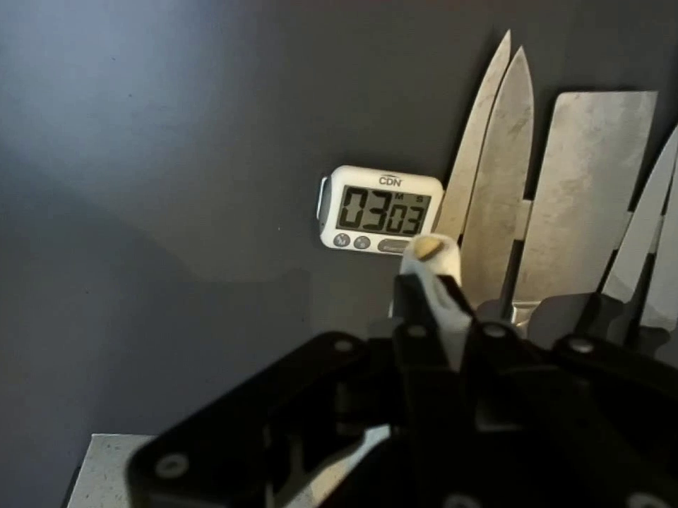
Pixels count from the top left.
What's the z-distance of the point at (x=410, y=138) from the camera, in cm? Approximately 36.3 cm.
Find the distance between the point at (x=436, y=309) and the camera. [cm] Maybe 14.4 cm.
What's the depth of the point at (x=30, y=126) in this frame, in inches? Roughly 13.0 in from the viewpoint.
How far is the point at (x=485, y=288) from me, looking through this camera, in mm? I'd say 429 mm.
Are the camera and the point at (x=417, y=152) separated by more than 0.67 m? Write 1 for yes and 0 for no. 0
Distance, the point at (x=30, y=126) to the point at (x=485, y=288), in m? Just about 0.352 m.
